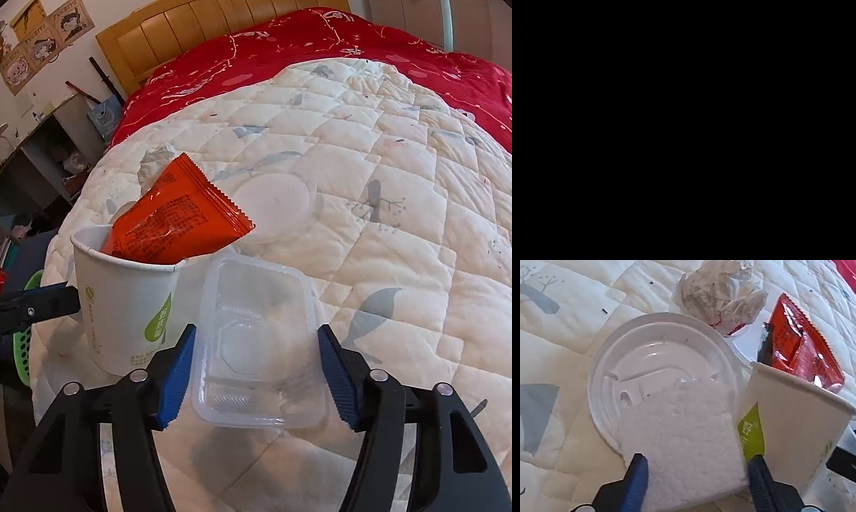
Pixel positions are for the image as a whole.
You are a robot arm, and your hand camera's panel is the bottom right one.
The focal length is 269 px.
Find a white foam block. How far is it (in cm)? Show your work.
Position in the image: (686, 447)
Endpoints: (624, 459), (736, 431)
Span in pixels = sqrt((736 - 624)**2 + (459 - 431)**2) = 115 px
Real span ~ 5.6 cm
Distance = focal length * real span / span in pixels = 269 * 5.6 / 115 = 13.1 cm
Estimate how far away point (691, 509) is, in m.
0.152
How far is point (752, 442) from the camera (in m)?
0.125
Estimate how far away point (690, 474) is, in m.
0.115
